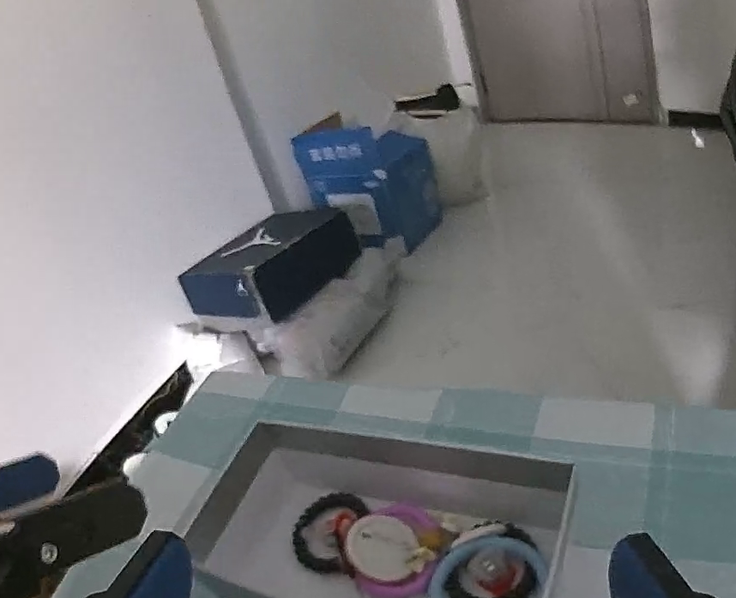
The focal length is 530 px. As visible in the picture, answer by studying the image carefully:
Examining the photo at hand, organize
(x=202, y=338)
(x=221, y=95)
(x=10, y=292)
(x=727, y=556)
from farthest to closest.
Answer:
(x=221, y=95) > (x=202, y=338) > (x=10, y=292) > (x=727, y=556)

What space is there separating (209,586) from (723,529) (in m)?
0.28

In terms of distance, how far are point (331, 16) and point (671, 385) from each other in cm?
147.6

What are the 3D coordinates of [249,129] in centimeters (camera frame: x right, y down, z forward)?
(-32.0, -46.2, 135.7)

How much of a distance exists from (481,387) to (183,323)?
0.70 meters

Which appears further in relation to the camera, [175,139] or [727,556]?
[175,139]

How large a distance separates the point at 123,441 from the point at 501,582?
102.1 centimetres

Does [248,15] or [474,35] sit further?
[474,35]

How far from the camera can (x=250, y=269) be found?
1.04 m

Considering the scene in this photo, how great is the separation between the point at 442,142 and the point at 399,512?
139.1 cm

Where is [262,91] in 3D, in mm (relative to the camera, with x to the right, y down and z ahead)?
(-296, -584, 1378)

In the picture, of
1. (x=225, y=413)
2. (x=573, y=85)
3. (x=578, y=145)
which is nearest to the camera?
(x=225, y=413)

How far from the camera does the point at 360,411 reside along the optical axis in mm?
369

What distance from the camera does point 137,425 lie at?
1066 millimetres

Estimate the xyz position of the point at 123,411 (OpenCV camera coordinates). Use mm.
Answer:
(-546, 230, 1065)

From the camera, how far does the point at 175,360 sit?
3.865 ft

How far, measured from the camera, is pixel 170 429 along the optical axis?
416mm

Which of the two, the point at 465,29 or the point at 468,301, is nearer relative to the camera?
the point at 468,301

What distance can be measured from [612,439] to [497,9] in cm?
236.5

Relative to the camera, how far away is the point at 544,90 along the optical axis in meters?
2.24

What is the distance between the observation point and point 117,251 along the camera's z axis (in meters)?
1.05

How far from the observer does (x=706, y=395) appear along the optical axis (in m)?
0.79

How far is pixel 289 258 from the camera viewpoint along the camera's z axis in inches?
43.21
